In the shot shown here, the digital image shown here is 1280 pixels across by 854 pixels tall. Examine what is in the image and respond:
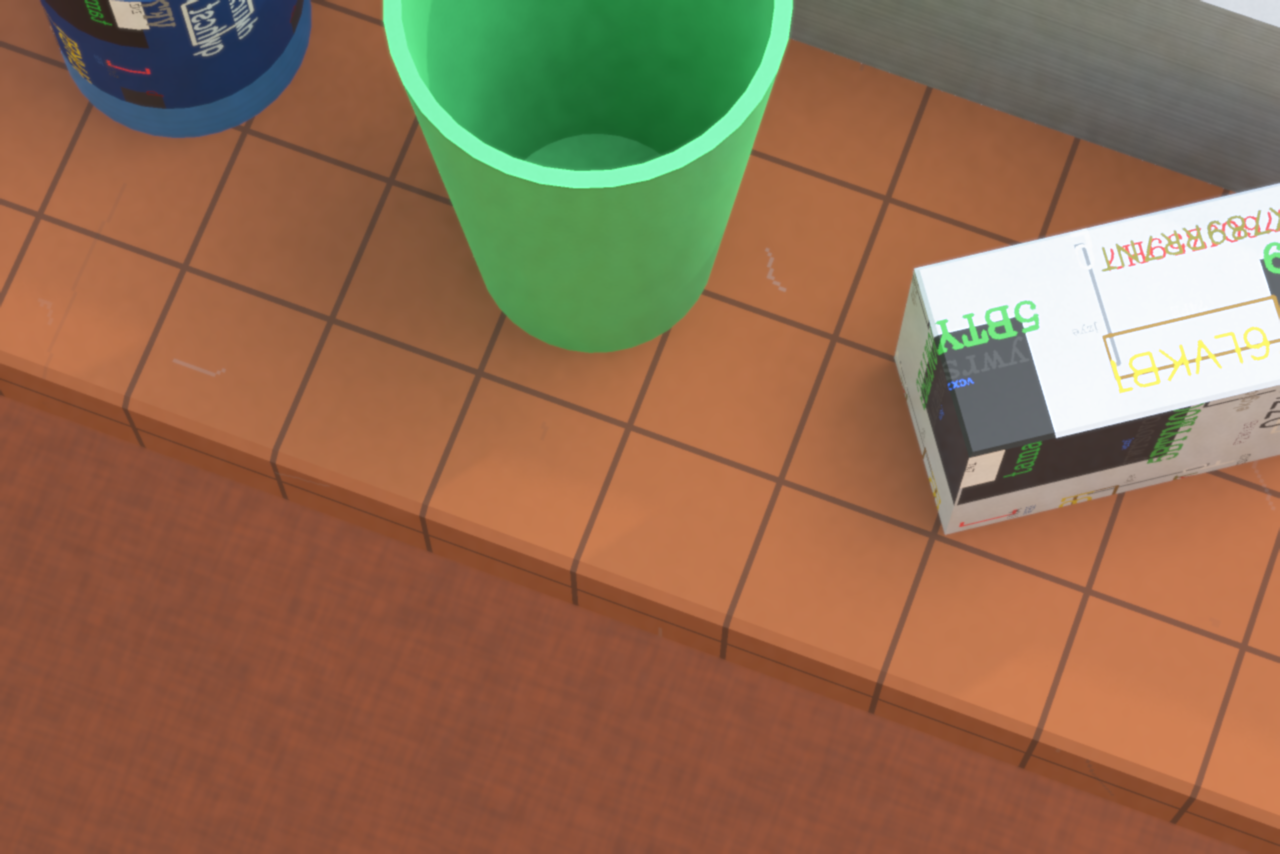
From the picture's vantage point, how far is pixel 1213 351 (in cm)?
60.4

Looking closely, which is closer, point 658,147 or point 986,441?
point 986,441

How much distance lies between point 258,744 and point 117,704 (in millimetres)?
68

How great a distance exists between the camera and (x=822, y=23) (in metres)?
0.667

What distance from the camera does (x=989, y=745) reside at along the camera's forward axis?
654 millimetres

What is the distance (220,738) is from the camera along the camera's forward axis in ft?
5.011

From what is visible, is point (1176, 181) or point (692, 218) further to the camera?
point (1176, 181)

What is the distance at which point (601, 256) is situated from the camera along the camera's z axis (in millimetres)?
589

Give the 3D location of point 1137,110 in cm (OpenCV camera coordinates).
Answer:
(9.7, -6.2, 65.1)

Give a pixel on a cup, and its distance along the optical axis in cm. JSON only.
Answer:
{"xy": [590, 115], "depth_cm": 66.1}

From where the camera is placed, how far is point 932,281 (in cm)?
60.8

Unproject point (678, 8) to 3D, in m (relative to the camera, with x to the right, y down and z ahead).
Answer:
(0.007, -0.077, 0.613)

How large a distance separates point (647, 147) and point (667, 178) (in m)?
0.116

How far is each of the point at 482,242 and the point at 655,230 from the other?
0.140 ft

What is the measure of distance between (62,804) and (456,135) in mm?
1018

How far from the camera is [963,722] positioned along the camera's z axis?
25.37 inches

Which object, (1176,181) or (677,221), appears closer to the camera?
(677,221)

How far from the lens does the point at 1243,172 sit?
65.9 cm
